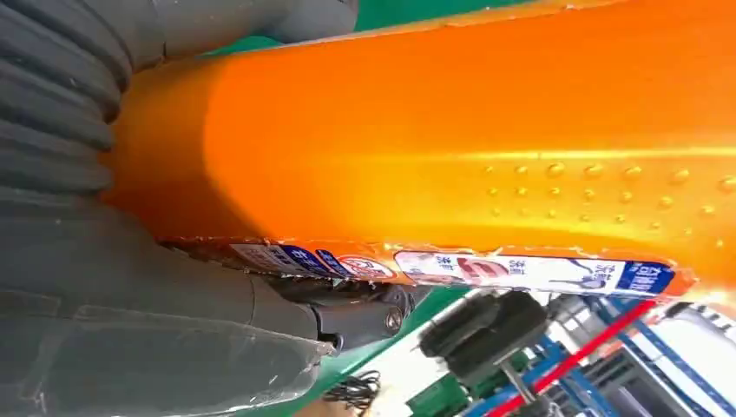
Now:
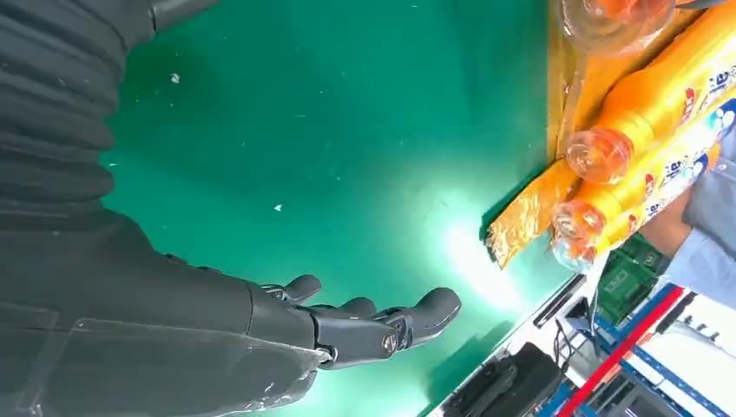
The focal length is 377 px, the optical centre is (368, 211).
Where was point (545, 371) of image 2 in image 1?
[531, 315]
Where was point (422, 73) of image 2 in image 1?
out of view
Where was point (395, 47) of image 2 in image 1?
out of view
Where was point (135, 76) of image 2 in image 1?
out of view
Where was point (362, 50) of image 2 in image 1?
out of view
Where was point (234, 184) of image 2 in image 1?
out of view
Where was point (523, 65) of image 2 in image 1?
out of view
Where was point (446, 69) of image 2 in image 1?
out of view
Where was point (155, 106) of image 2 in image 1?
out of view
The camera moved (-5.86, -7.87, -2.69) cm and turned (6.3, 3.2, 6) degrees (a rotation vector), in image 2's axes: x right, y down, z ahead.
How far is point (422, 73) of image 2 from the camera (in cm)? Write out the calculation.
In image 1: out of view, so can't triangulate
Depth ≈ 24.6 cm
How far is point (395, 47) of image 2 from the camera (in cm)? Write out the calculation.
In image 1: out of view, so can't triangulate
Depth ≈ 22.3 cm
